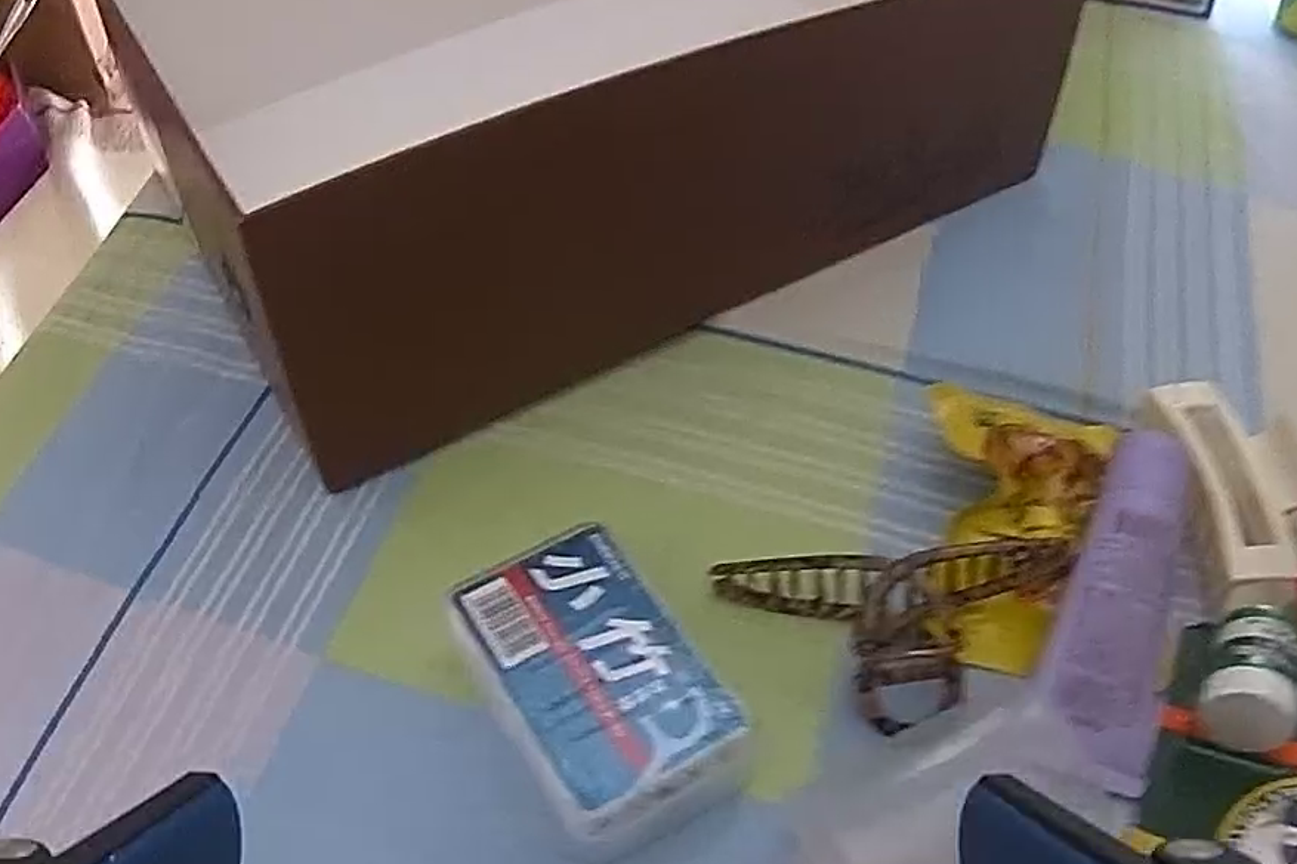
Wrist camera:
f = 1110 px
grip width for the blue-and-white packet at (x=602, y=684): 0.053m
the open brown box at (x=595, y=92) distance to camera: 0.295m
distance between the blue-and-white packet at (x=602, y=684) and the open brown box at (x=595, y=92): 0.162m
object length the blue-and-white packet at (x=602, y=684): 0.086m
